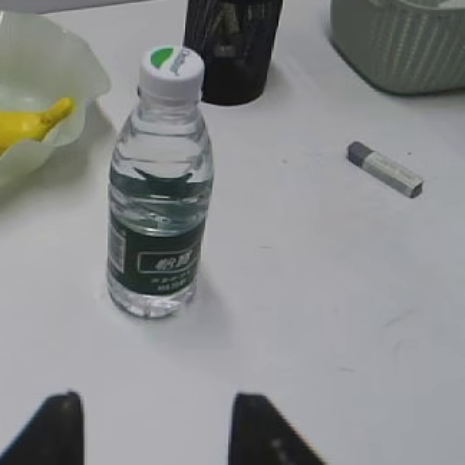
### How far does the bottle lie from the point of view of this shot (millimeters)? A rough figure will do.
374 mm.

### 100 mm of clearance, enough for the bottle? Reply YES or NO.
YES.

